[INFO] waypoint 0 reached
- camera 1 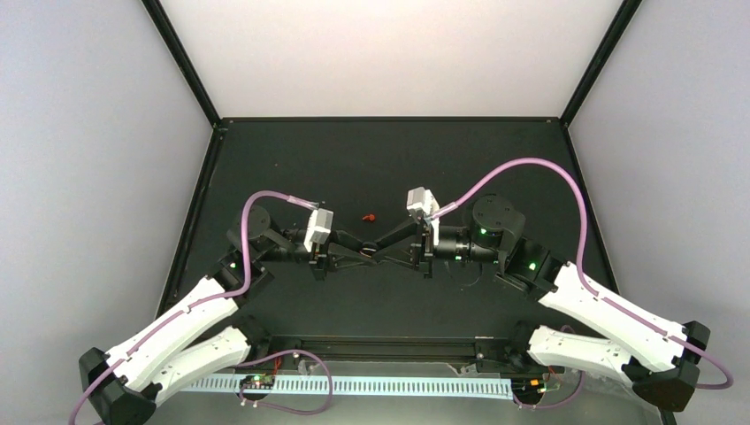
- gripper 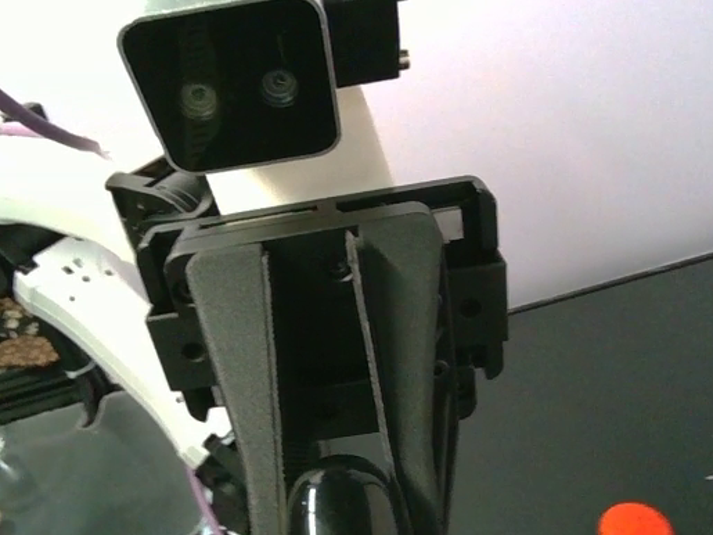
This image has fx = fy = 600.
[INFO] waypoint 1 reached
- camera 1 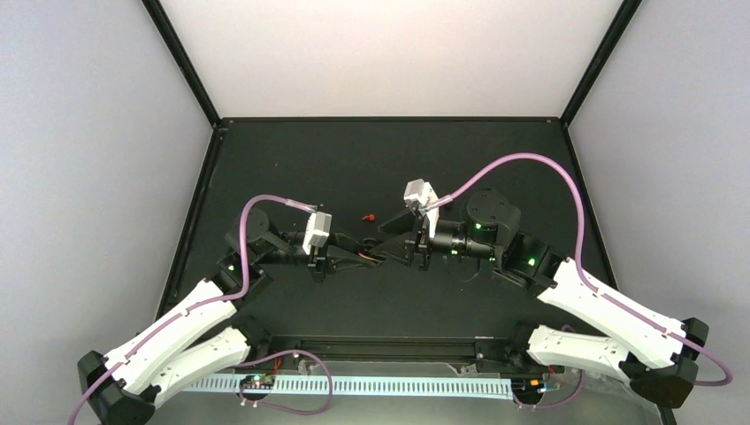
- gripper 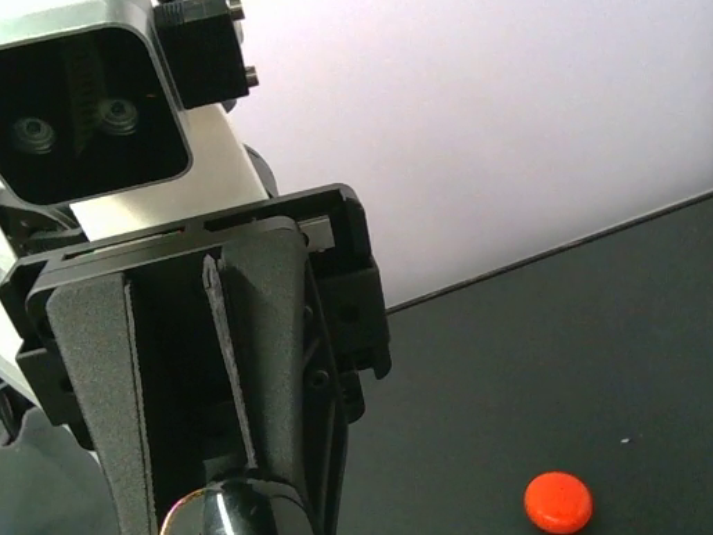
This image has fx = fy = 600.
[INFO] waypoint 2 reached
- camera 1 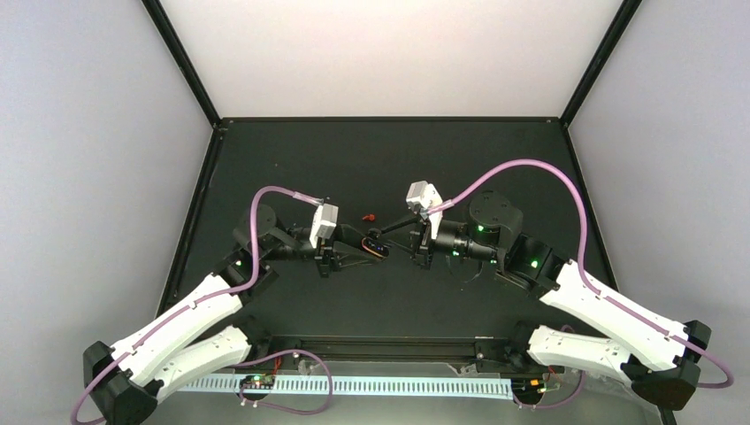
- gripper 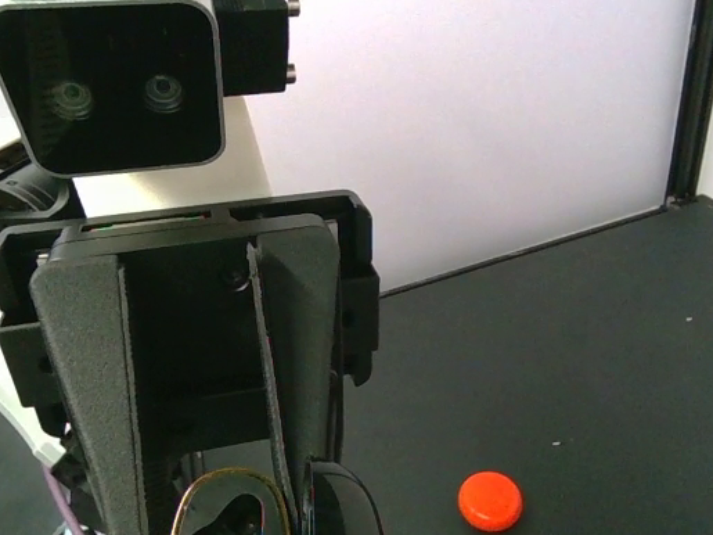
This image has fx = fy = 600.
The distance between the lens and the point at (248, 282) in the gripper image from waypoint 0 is fourteen centimetres.
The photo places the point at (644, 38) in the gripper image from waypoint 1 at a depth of seventy-two centimetres.
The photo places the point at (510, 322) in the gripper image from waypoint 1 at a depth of sixty-seven centimetres.
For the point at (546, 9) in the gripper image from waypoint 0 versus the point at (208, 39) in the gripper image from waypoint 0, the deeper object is the point at (546, 9) in the gripper image from waypoint 0.
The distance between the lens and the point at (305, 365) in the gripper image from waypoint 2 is thirteen centimetres.
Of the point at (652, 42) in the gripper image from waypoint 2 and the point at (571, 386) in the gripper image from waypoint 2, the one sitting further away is the point at (652, 42) in the gripper image from waypoint 2.
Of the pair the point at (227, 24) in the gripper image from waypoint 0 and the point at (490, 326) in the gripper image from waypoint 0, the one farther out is the point at (490, 326) in the gripper image from waypoint 0.
